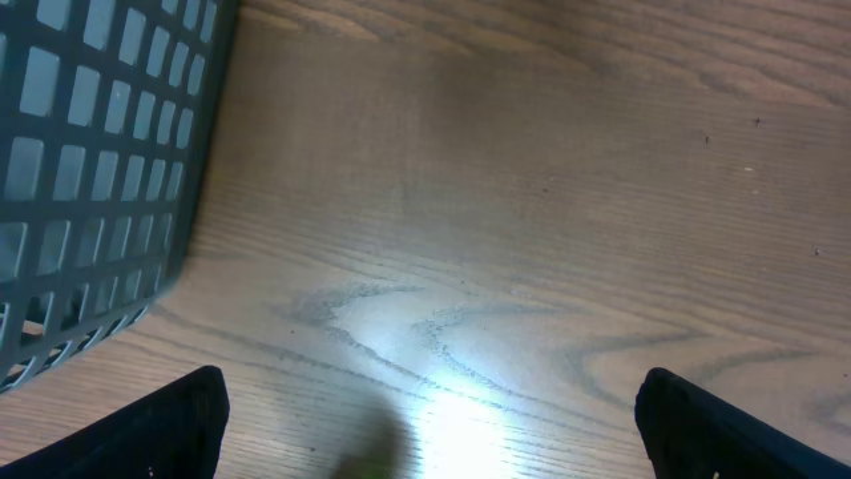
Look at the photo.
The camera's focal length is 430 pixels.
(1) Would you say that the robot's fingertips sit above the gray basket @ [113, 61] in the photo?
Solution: No.
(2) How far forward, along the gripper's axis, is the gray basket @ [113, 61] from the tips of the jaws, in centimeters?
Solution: Estimated 15.6 centimeters.
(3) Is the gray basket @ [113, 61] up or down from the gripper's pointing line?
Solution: Move the gripper up.
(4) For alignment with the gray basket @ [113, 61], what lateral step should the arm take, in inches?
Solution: Maybe 6.1 inches left.
